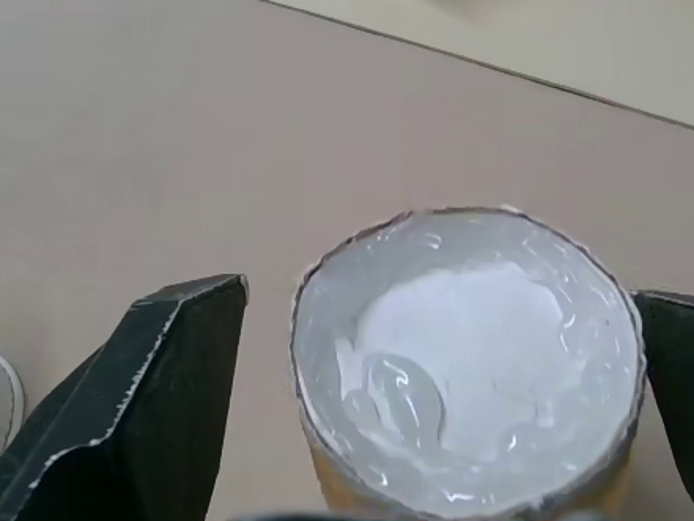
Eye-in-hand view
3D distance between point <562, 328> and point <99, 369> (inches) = 2.4
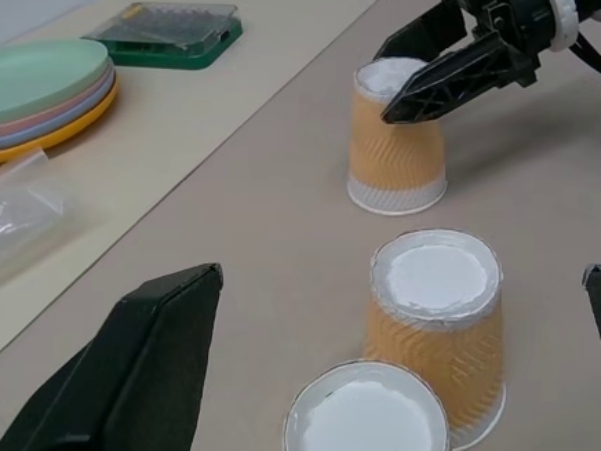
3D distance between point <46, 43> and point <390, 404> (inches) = 21.9
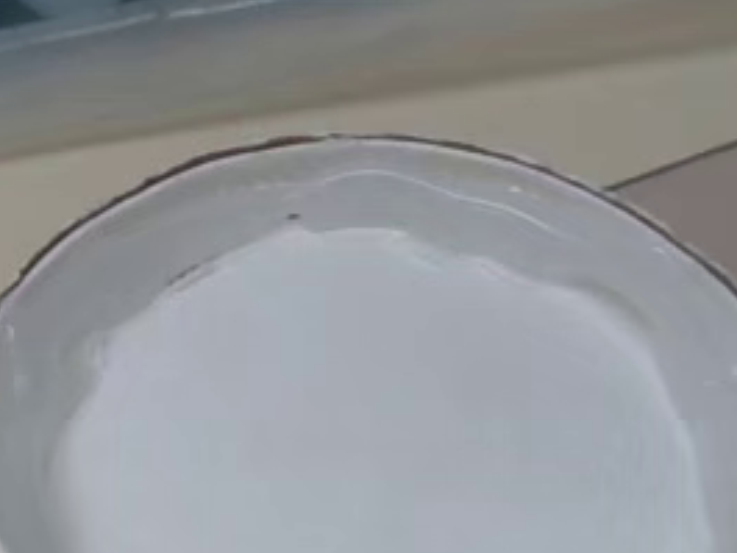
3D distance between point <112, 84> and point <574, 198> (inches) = 7.7
